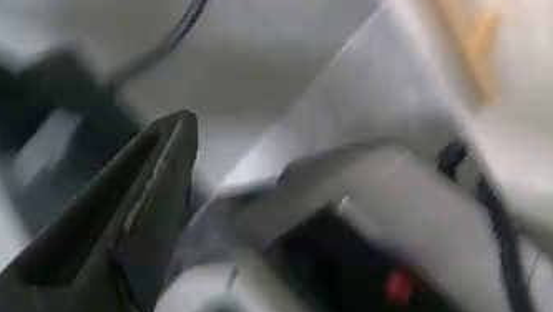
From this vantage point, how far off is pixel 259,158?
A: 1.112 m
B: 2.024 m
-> A
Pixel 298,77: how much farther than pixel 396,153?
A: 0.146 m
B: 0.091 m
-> A
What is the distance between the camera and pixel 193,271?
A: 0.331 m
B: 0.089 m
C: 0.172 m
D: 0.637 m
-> D
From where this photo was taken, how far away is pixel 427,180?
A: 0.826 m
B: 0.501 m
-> A
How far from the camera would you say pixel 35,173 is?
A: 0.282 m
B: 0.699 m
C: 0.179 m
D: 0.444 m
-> B
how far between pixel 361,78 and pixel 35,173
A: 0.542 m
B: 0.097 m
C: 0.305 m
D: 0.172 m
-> A
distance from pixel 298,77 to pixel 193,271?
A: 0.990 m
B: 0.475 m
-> B
